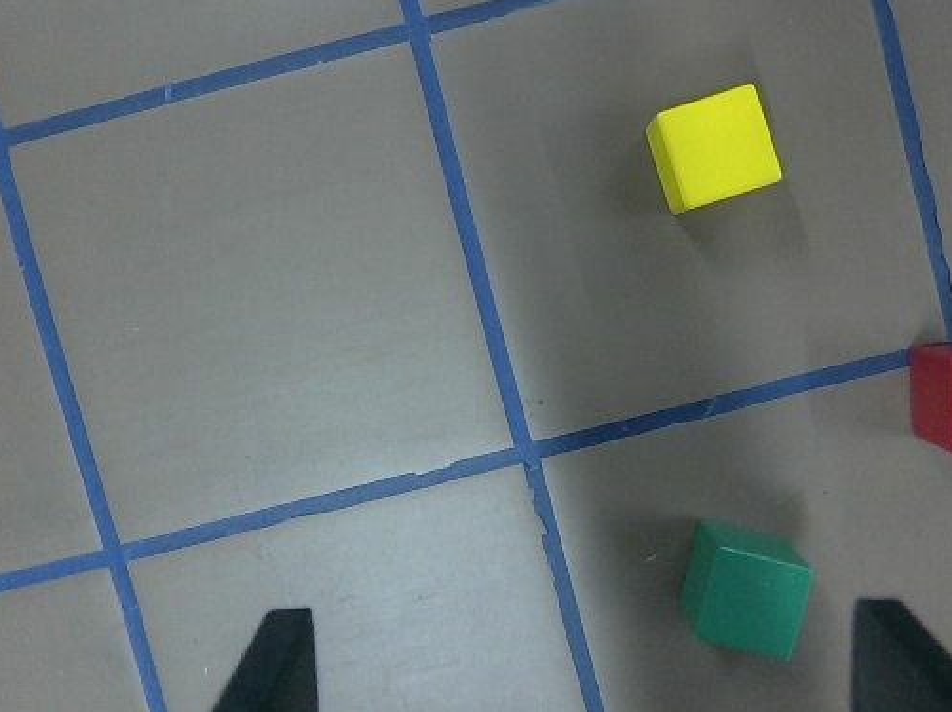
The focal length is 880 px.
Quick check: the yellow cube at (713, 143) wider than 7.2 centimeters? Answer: No
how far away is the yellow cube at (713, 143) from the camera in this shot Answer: 42.4 centimeters
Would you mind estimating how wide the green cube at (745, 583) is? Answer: 5.9 centimeters
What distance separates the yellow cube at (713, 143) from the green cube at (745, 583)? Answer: 21.6 centimeters
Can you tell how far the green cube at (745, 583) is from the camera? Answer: 43.3 centimeters
